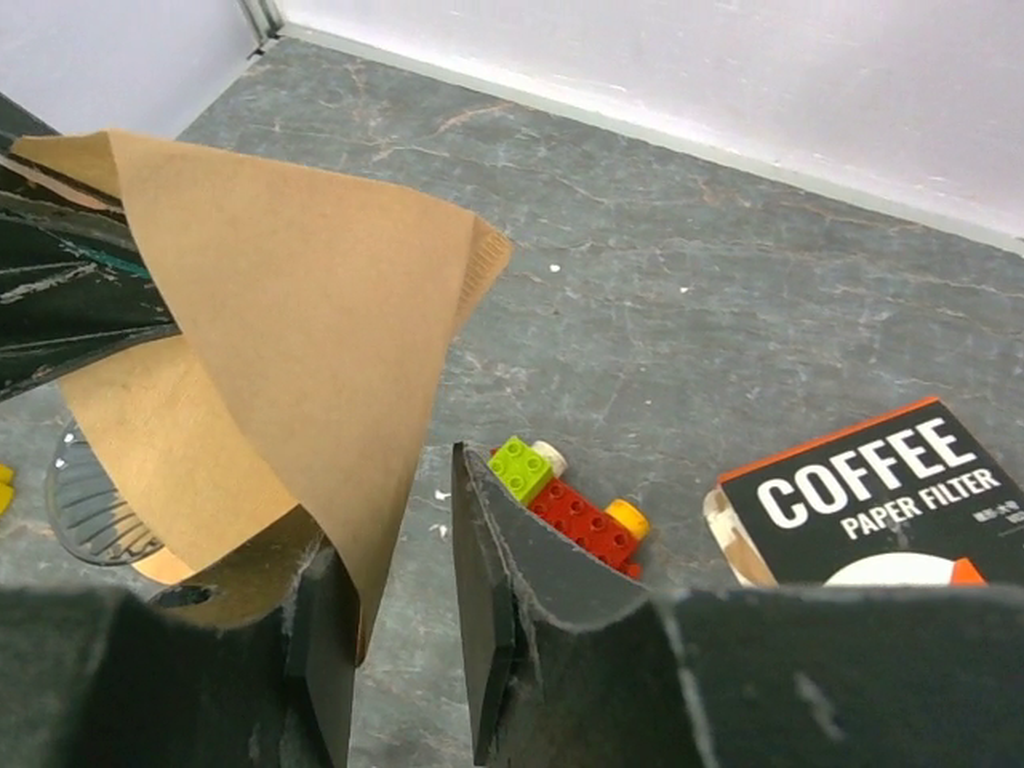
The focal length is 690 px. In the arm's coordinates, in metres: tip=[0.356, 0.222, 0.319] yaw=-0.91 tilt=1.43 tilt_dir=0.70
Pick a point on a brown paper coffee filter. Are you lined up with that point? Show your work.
Brown paper coffee filter: at (322, 271)
Going straight down, the gripper lands at: (408, 463)
Error right in the image ≈ -0.002 m
Error up in the image ≈ 0.013 m
Image right, in the arm's axes = (cos(yaw), sin(yaw)) = (cos(-0.91), sin(-0.91)) = (0.614, -0.790)
Image up, in the arm's axes = (-sin(yaw), cos(yaw)) = (0.790, 0.614)
Move = error right × image right + error up × image up = -0.002 × (0.614, -0.790) + 0.013 × (0.790, 0.614) = (0.009, 0.010) m
Goal = tip + move = (0.356, 0.222) + (0.009, 0.010) = (0.365, 0.232) m
Length of the move = √(0.009² + 0.010²) = 0.013 m
Lined up (within 0.02 m)? 0.013 < 0.02, so yes
